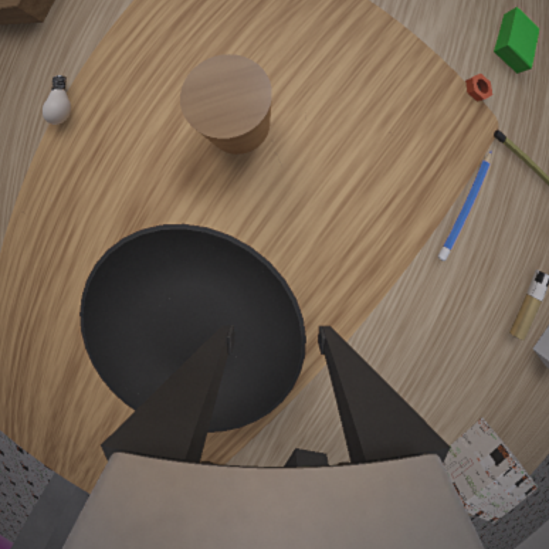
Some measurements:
> what depth is the nut at (x=483, y=87) at
[A] 30.7 inches
[B] 14.4 inches
[C] 65.8 inches
[D] 6.7 inches
D
> what depth is pixel (x=39, y=108) at
[A] 4.5 inches
[B] 6.6 inches
B
> what depth is the battery at (x=531, y=305) at
[A] 8.3 inches
[B] 28.9 inches
[C] 15.5 inches
A
